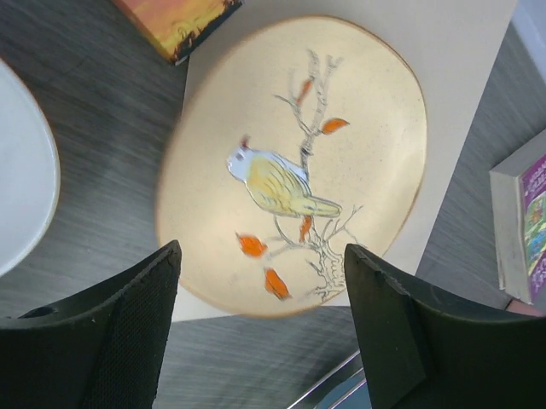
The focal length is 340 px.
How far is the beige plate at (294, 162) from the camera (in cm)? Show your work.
Actual size ≈ 20.0 cm
Edge pixels: (223, 308), (363, 29)
Size in pixels = √((363 − 223)² + (308 − 29)²) = 312 px
Distance = focal length × actual size ÷ size in pixels = 340 × 20.0 ÷ 312 = 21.8 cm
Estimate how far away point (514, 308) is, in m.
0.46
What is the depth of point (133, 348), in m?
0.09
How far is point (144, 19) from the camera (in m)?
0.16
